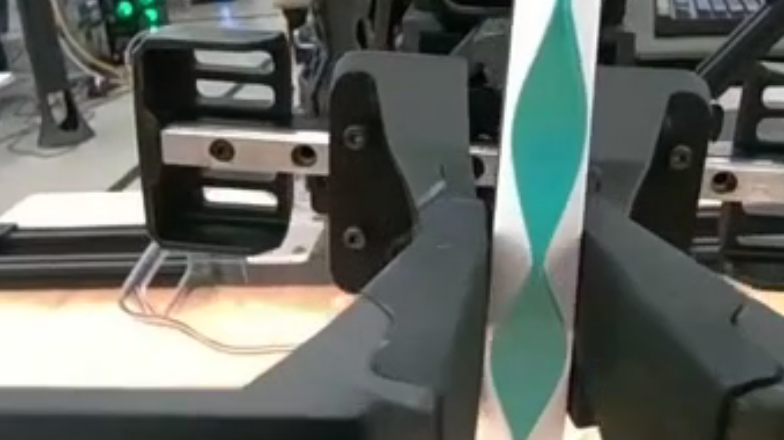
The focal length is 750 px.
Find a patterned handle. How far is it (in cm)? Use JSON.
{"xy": [523, 297], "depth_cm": 9.5}
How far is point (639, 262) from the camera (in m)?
0.084
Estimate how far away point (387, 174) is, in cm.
15.6
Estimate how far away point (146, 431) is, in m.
0.034
